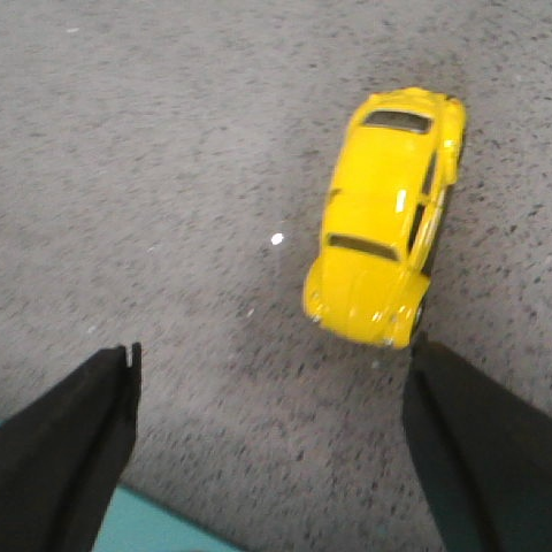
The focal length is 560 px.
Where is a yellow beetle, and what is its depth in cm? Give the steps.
Pixel: (367, 284)
Edge pixels: (352, 339), (417, 89)
Size in the image = sqrt((417 - 352)^2 + (339 - 89)^2) = 258 px
Actual size ≈ 10.4 cm
Depth = focal length * actual size / size in the image = 560 * 10.4 / 258 = 22.6 cm
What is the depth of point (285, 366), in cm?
25.8
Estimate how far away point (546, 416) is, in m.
0.082
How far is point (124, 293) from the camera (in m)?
0.302
